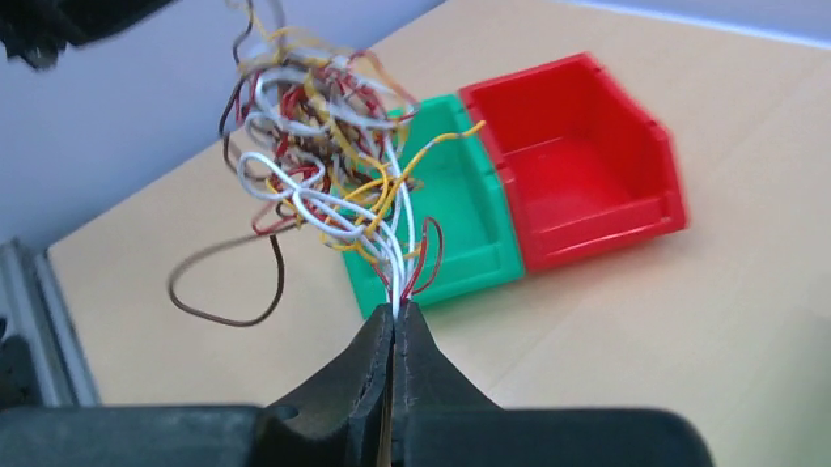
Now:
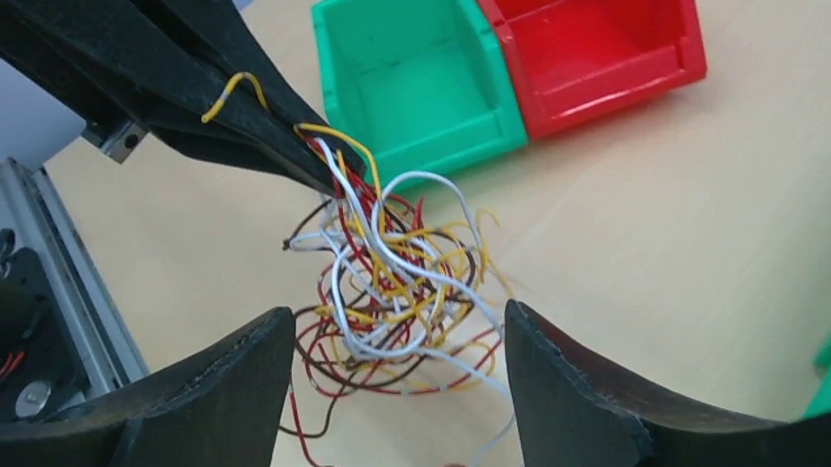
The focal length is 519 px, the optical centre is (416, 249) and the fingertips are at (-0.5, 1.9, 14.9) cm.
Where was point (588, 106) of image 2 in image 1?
[581, 246]
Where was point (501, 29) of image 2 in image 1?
[504, 172]
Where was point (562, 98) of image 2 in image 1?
[557, 237]
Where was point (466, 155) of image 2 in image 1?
[466, 283]
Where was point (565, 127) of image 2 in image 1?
[560, 264]
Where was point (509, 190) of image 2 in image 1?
[506, 317]
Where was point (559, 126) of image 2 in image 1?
[554, 262]
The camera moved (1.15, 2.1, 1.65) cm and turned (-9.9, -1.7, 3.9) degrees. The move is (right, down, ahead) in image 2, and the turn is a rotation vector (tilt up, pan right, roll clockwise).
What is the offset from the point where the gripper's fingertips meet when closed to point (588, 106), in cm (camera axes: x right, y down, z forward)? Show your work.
Same point in image 1: (581, 246)
Lens distortion: small
With the camera's turn undone = (581, 246) rotated by (9.9, 1.7, -3.9) degrees = (598, 143)
Parallax in y = 143 - 106 = 37 px
Pixels from centre = 143 - 249 = -106 px
Depth = (focal length × move down - pixels from centre × move ahead) / parallax = (519 × 2.1 - (-106) × 1.65) / 37 = (1089.9 - (-174.9)) / 37 = 1264.8 / 37 = 34.2 cm
Right of the camera = (x - centre x) × depth / focal length = (588 - 416) × 34.2 / 519 = 11.3 cm
Down from the camera = (y - centre y) × depth / focal length = (106 - 249) × 34.2 / 519 = -9.4 cm
Offset = (right, down, depth) - fingertips = (11.3, -9.4, 34.2) - (-0.5, 1.9, 14.9) = (11.8, -11.3, 19.3) cm
Is that point where the fingertips would close? no
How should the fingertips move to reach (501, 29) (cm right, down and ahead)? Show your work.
Same point in image 1: (504, 172)
Lens distortion: small
With the camera's turn undone = (504, 172) rotated by (9.9, 1.7, -3.9) degrees = (515, 70)
Parallax in y = 70 - 29 = 41 px
Pixels from centre = 70 - 249 = -179 px
Depth = (focal length × move down - pixels from centre × move ahead) / parallax = (519 × 2.1 - (-179) × 1.65) / 41 = (1089.9 - (-295.35)) / 41 = 1385.25 / 41 = 33.8 cm
Right of the camera = (x - centre x) × depth / focal length = (501 - 416) × 33.8 / 519 = 5.5 cm
Down from the camera = (y - centre y) × depth / focal length = (29 - 249) × 33.8 / 519 = -14.3 cm
Offset = (right, down, depth) - fingertips = (5.5, -14.3, 33.8) - (-0.5, 1.9, 14.9) = (6.0, -16.2, 18.9) cm
Is that point where the fingertips would close? no
